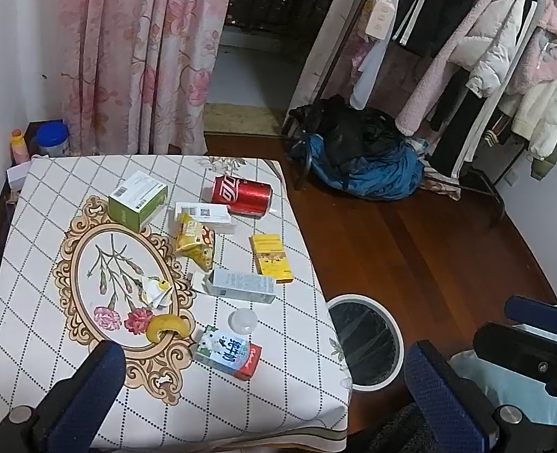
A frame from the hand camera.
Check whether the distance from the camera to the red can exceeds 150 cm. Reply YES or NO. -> NO.
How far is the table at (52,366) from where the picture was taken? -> The depth is 36.2 cm.
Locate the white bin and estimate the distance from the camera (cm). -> (363,345), 86.6 cm
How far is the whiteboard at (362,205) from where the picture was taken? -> There isn't a whiteboard in this view.
